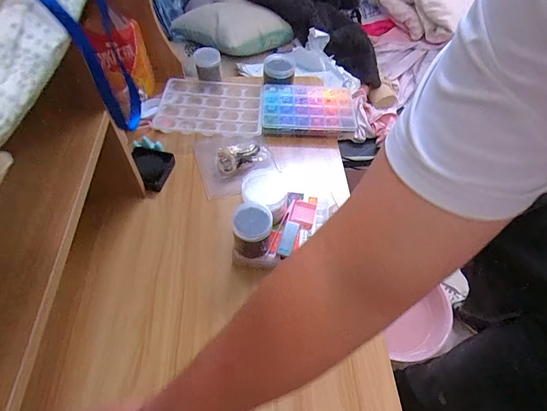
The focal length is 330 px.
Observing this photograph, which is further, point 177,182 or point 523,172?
point 177,182

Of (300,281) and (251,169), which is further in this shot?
(251,169)

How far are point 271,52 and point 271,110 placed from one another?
0.697 m

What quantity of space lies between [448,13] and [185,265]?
126.4 cm

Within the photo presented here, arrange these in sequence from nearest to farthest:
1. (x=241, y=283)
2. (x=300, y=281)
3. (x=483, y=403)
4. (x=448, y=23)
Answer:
(x=300, y=281)
(x=241, y=283)
(x=483, y=403)
(x=448, y=23)

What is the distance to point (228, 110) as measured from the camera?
0.670 meters

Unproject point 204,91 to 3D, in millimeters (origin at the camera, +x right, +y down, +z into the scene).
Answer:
(-148, -243, 704)

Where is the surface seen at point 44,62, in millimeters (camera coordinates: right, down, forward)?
(-118, -73, 169)

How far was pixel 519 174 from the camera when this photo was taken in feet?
0.616

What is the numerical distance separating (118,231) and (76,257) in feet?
0.226

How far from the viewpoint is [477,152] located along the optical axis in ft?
0.620

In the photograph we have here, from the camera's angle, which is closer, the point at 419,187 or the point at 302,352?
the point at 419,187

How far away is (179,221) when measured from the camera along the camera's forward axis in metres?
0.554

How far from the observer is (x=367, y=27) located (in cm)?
129.9

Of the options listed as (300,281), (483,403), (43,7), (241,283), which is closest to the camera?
(43,7)

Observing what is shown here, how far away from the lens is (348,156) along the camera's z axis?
1.095 metres

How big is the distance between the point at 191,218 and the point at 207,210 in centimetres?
2.8

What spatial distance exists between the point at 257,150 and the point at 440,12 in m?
1.020

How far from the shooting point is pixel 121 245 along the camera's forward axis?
51.9 cm

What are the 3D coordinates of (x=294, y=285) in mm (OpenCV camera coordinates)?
(18, 68, 280)

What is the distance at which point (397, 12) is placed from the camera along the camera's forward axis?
125.5cm

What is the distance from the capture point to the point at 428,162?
20.4 cm

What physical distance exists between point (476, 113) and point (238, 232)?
0.309 meters
